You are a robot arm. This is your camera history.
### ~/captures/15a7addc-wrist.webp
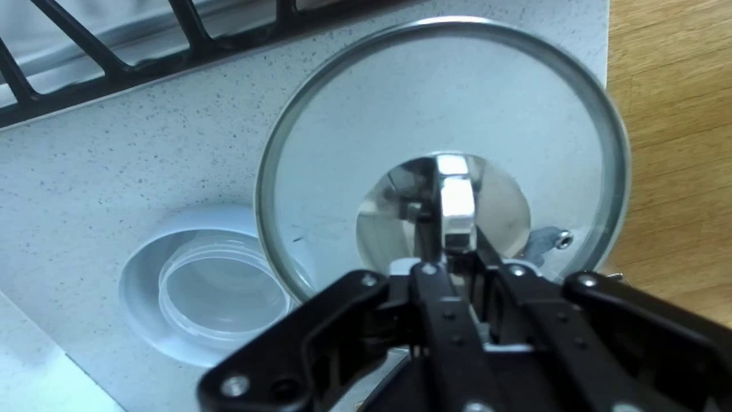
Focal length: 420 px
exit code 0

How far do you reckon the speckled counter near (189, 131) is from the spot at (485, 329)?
31.4 cm
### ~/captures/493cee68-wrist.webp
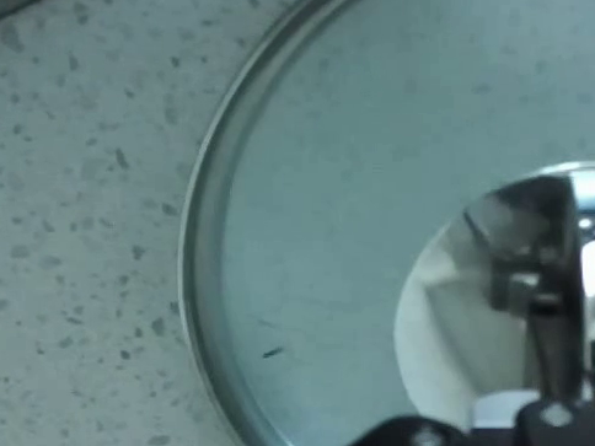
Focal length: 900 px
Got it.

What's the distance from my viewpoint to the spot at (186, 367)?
21.9 cm
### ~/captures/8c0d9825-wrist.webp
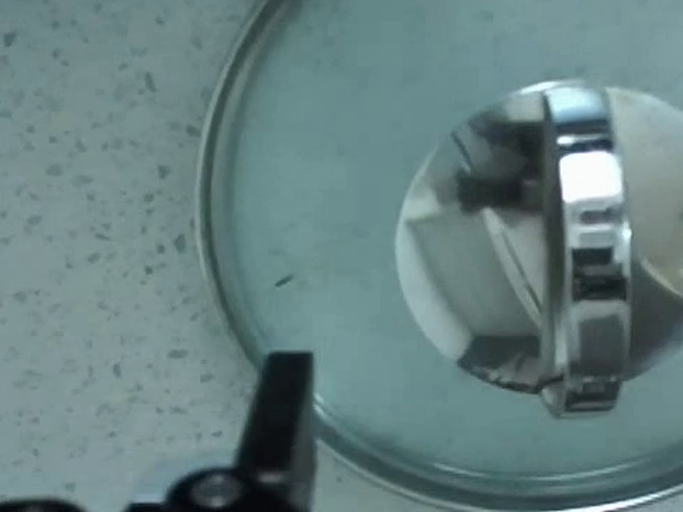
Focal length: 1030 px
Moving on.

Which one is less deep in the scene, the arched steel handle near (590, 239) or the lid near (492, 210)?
The arched steel handle
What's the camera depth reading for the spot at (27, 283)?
26.4 cm
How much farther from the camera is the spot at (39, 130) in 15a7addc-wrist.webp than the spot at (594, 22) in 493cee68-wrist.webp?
16.5 cm
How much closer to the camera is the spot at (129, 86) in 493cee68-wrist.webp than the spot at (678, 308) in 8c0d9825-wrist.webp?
6.4 cm
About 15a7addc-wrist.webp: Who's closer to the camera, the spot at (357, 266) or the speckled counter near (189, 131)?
The spot at (357, 266)
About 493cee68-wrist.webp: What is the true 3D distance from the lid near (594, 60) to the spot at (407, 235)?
5.6 cm
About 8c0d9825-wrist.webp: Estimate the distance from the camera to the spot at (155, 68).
24.1 cm
